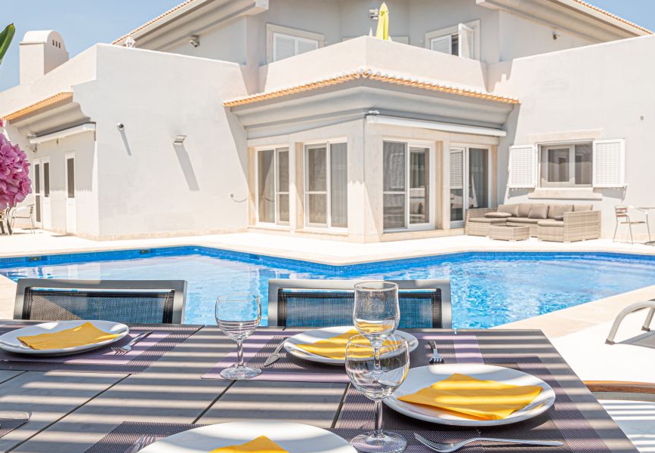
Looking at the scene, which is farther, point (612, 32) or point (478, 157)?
point (612, 32)

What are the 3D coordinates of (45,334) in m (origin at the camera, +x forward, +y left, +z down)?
(1.81, 0.85, 0.33)

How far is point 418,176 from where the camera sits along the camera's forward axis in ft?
38.6

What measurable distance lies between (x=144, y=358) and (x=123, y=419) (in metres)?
0.46

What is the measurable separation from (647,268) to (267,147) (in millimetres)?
7775

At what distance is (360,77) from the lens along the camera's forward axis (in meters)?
9.91

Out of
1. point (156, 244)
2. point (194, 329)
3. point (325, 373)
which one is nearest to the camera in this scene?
point (325, 373)

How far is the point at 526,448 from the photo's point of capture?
102 cm

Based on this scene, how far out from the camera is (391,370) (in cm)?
106

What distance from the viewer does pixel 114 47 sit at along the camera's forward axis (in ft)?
37.4

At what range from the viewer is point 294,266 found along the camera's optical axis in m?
9.01

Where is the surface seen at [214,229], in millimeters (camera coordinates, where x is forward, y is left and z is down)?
(12852, 2439, 71)

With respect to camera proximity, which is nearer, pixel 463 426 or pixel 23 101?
pixel 463 426

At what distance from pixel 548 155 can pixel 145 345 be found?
39.4ft

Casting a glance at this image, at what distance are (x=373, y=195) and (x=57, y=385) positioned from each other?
937 cm

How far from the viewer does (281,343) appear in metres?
1.75

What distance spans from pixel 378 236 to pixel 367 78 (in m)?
2.84

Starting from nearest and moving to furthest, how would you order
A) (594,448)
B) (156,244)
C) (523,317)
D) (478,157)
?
(594,448), (523,317), (156,244), (478,157)

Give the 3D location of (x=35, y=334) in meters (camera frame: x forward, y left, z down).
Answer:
(1.80, 0.88, 0.33)

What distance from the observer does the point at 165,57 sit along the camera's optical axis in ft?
39.7

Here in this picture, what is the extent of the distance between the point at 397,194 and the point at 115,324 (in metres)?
9.74

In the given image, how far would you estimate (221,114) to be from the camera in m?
12.8

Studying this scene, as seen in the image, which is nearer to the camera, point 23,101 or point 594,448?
point 594,448
